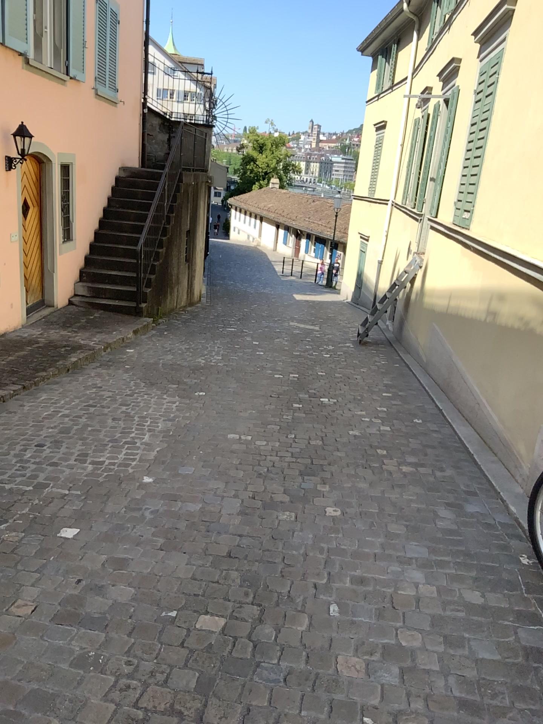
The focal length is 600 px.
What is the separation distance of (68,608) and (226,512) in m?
1.01

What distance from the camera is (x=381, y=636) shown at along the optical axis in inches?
88.3

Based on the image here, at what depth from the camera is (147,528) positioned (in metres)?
2.91

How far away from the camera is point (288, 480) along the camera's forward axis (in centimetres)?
358

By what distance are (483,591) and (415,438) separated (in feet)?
6.63

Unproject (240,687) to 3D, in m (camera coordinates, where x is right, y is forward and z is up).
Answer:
(-0.10, 1.96, -1.06)

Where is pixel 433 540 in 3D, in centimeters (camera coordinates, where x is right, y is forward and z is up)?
(78, 295, -88)

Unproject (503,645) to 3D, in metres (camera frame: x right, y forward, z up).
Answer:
(0.86, 2.24, -1.06)

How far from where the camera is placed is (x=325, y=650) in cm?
215

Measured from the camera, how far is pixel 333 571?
2.64m

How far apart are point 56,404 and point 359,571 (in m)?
3.05

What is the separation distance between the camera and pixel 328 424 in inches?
186

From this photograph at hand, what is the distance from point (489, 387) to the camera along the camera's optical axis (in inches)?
174

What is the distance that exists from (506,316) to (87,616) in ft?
11.8

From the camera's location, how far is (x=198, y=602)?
2377mm

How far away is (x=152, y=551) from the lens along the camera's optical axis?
2.71 meters

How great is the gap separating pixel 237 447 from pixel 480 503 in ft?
5.23

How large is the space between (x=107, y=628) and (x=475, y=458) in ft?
9.13
